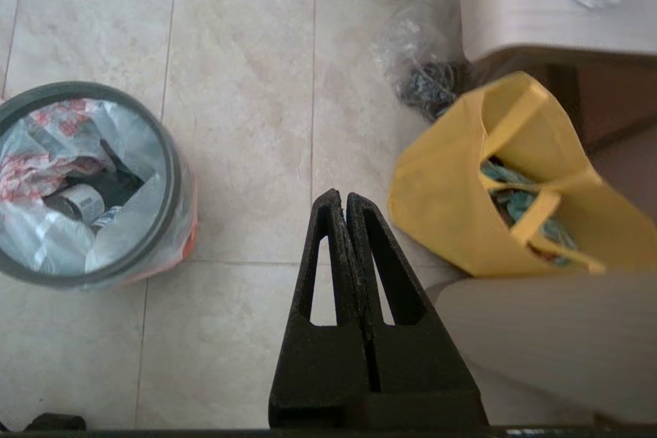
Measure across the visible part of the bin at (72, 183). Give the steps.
Real size ≈ 26.2 cm
Edge pixels: (60, 82), (86, 289)
Apparent size = √((86 − 60)² + (289 − 82)²) = 209 px
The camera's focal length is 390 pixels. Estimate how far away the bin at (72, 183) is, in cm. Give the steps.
Distance from the camera = focal length × real size ÷ apparent size = 390 × 26.2 ÷ 209 = 48.9 cm
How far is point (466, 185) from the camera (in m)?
0.588
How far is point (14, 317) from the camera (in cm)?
70.0
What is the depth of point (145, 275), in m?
0.526
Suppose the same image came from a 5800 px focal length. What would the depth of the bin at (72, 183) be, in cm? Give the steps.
Distance from the camera = focal length × real size ÷ apparent size = 5800 × 26.2 ÷ 209 = 727.1 cm
